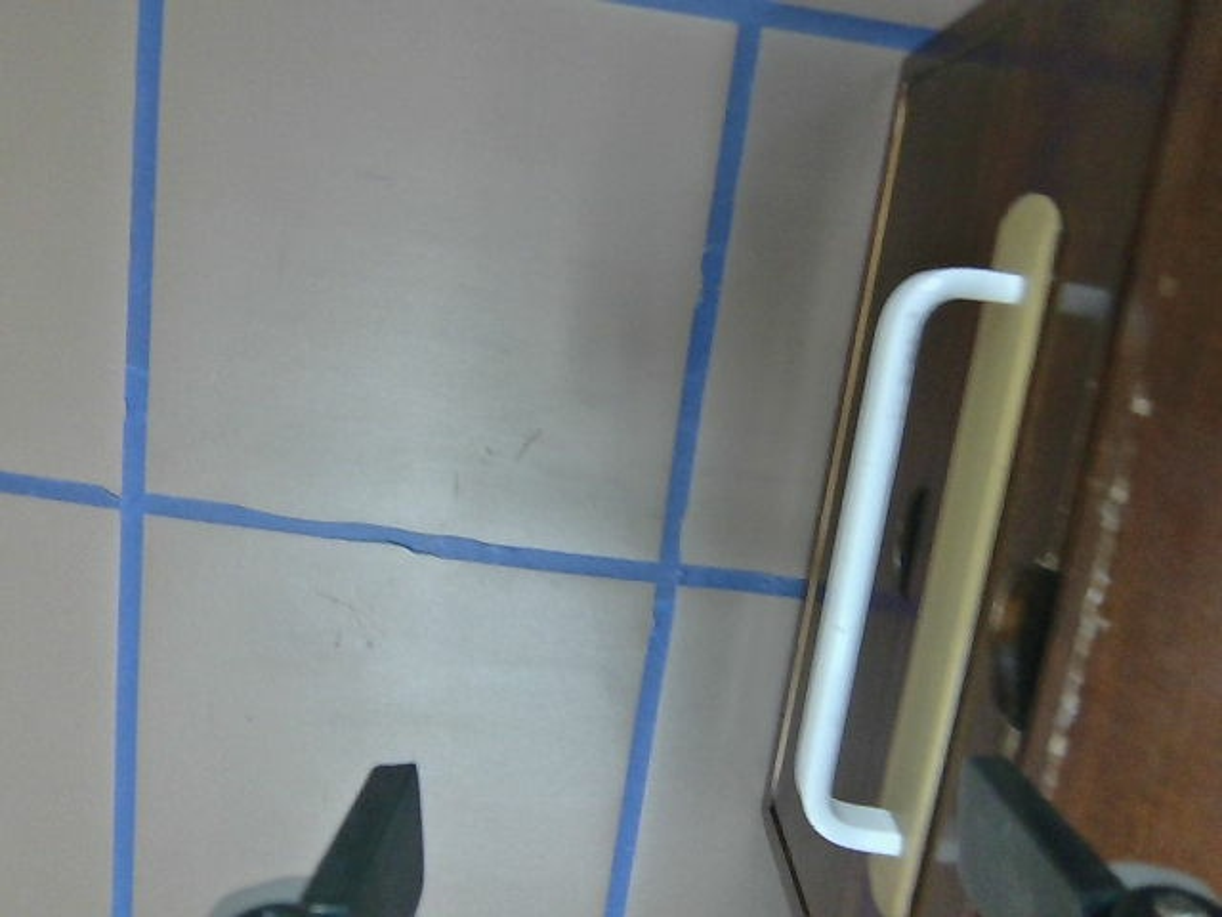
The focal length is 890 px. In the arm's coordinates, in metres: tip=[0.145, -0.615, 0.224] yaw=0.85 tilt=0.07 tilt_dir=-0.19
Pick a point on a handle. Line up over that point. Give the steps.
Handle: at (867, 830)
Going straight down, the gripper lands at: (629, 498)
Error right in the image ~ 0.062 m
Error up in the image ~ -0.066 m
Image right, in the arm's axes = (cos(yaw), sin(yaw)) = (cos(0.85), sin(0.85)) = (0.660, 0.751)
Image up, in the arm's axes = (-sin(yaw), cos(yaw)) = (-0.751, 0.660)
Move = error right * image right + error up * image up = 0.062 * (0.660, 0.751) + (-0.066) * (-0.751, 0.660) = (0.090, 0.003) m
Target = tip + move = (0.145, -0.615) + (0.090, 0.003) = (0.235, -0.612) m
Length of the move = sqrt(0.090**2 + 0.003**2) = 0.090 m
Lined up before the move (within 0.02 m)? 0.090 >= 0.02, so no
